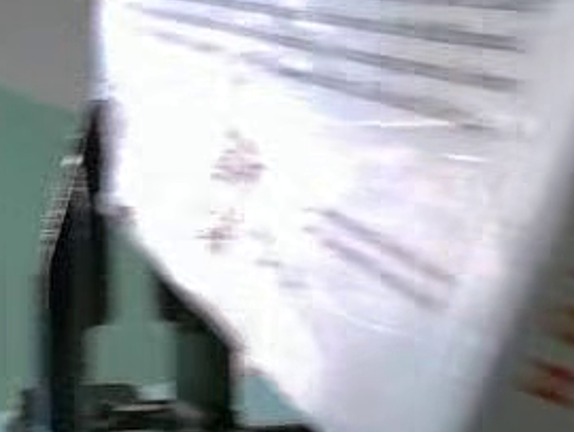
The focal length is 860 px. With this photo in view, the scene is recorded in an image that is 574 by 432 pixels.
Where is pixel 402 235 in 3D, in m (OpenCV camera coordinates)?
(0.010, 0.002, 0.080)

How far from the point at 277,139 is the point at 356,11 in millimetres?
17

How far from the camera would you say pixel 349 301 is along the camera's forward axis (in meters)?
0.08

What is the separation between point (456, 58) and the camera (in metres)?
0.08

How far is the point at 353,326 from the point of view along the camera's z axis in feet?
0.27

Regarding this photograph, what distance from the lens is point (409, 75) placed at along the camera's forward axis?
0.09m

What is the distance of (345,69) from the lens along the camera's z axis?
0.09 meters

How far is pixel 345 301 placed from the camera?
0.08m

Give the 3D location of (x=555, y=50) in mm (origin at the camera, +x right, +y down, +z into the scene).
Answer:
(23, -14, 79)

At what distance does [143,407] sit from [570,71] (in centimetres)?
12.1

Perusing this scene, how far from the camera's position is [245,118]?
0.11m

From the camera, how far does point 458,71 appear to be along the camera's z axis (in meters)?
0.08

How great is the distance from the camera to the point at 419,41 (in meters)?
0.09

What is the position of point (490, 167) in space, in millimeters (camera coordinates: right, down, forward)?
(17, -4, 78)

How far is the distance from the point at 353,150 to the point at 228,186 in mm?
26
